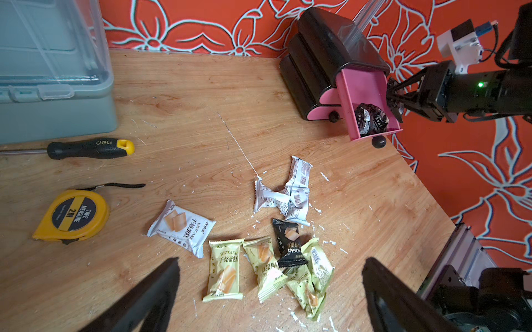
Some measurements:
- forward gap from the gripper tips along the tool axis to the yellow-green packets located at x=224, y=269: 4.3 inches
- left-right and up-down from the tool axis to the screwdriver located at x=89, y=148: Left: 10.4 inches and down: 0.8 inches
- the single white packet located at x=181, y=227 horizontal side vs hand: Left
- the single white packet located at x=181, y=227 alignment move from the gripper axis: Left: 5.1 inches and down: 4.6 inches
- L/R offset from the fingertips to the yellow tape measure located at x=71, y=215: Left: 9.7 inches
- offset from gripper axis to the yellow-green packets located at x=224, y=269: Left: 2.5 inches and down: 6.4 inches
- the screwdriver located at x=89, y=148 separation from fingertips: 12.8 inches
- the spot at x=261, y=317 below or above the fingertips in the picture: Below
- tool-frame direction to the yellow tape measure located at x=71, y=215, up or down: Down
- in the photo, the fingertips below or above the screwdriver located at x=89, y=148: Below
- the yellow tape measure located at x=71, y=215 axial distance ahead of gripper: 4.6 inches
